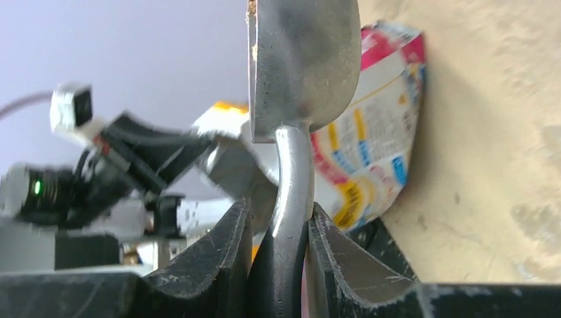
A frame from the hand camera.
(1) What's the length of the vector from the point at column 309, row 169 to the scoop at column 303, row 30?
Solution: 4.5 cm
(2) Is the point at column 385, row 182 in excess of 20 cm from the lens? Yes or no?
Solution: yes
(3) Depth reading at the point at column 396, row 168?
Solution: 51.4 cm
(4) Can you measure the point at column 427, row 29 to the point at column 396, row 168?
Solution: 19.2 cm
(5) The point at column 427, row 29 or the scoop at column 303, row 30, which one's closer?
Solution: the scoop at column 303, row 30
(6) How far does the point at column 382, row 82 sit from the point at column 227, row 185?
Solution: 22.4 cm
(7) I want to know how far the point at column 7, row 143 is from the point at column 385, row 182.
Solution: 78.5 cm
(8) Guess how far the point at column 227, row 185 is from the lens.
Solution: 44.0 cm
